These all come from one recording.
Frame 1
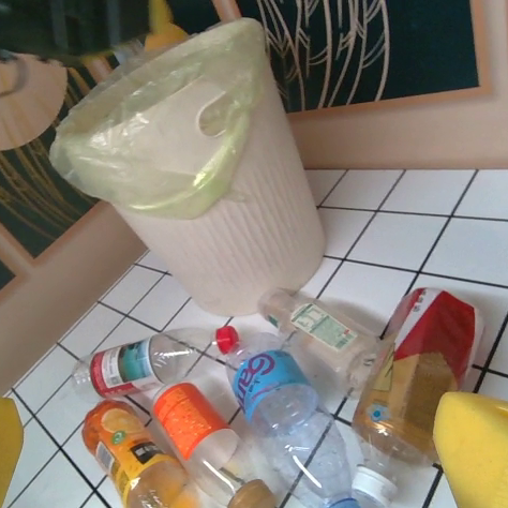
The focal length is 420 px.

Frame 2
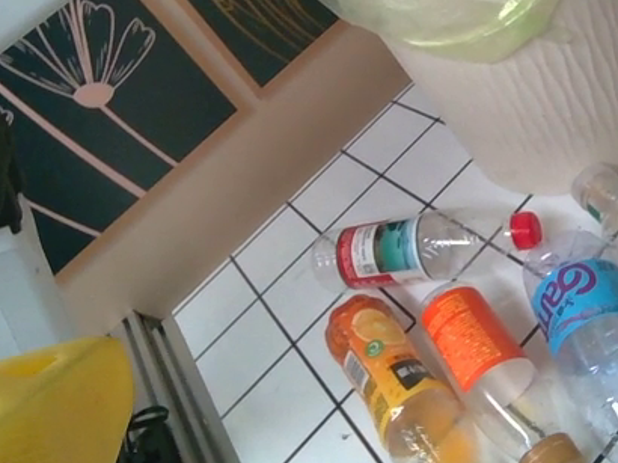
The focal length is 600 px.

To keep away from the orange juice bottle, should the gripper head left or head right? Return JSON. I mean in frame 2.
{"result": "left"}

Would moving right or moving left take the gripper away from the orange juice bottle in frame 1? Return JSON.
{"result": "right"}

